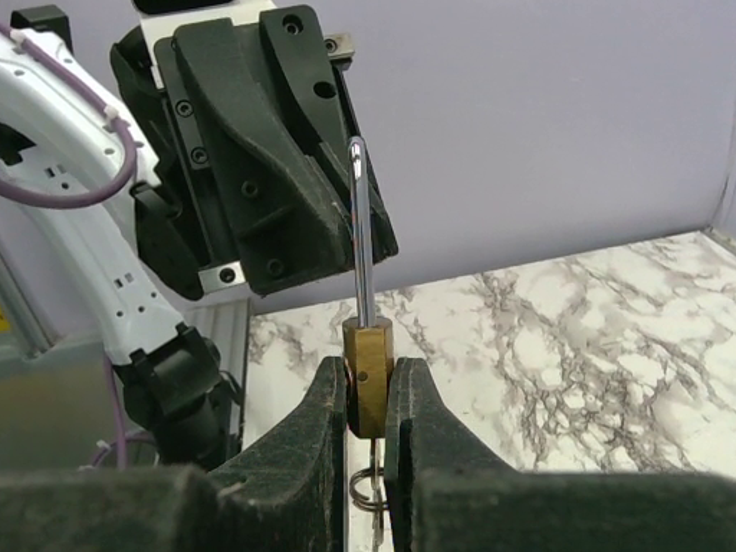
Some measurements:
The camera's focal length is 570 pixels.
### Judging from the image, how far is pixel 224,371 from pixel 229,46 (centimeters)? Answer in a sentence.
The segment joining pixel 224,371 and pixel 229,46 has a length of 50.6 centimetres.

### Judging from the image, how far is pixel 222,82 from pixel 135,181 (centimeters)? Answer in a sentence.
The segment joining pixel 222,82 and pixel 135,181 has a length of 18.2 centimetres.

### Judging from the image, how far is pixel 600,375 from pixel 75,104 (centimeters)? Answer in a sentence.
The segment joining pixel 600,375 and pixel 75,104 has a length of 55.8 centimetres.

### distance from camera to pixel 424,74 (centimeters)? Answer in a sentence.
The image puts pixel 424,74 at a depth of 72.9 centimetres.

